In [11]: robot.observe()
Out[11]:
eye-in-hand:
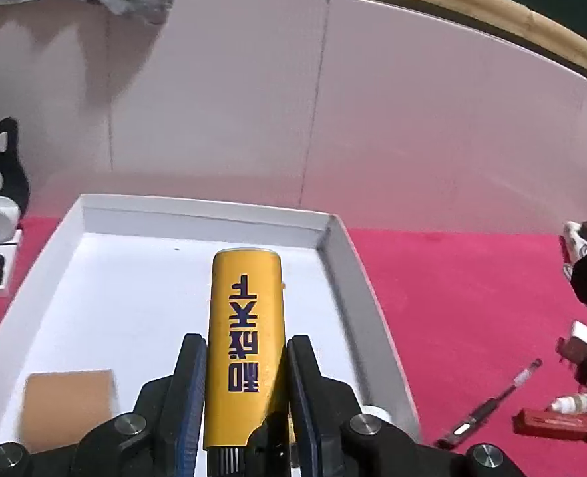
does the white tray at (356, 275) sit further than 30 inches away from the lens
No
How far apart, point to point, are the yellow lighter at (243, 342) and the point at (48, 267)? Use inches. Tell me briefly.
Around 9.5 inches.
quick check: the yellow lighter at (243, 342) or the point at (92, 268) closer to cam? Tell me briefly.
The yellow lighter at (243, 342), it seems.
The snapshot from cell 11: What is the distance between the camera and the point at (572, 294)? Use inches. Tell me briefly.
Around 16.8 inches.
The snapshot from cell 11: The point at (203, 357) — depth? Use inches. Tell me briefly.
Estimated at 4.3 inches.
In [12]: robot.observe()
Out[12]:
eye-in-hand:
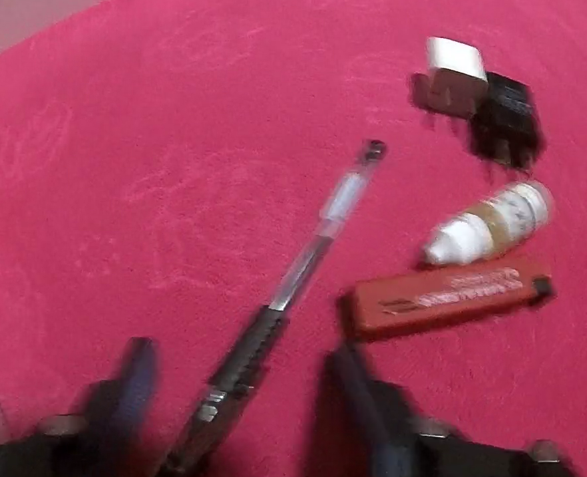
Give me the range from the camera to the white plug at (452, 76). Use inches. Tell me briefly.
Somewhere near 6.7 inches.
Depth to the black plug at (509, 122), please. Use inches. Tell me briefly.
6.3 inches from the camera.
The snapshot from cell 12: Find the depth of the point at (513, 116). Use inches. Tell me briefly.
Roughly 6.4 inches from the viewpoint.
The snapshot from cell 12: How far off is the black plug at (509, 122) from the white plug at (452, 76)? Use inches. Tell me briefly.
Somewhere around 1.3 inches.
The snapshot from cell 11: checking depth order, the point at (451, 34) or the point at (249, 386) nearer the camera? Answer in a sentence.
The closer one is the point at (249, 386).
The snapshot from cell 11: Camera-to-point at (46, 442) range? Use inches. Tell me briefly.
Estimated at 6.2 inches.
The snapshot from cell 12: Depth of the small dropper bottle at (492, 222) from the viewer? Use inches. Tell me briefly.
Looks like 5.3 inches.
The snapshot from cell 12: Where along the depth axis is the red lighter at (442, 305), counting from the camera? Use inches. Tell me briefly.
4.9 inches or so.
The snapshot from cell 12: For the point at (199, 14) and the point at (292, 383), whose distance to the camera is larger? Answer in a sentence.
That's the point at (199, 14).
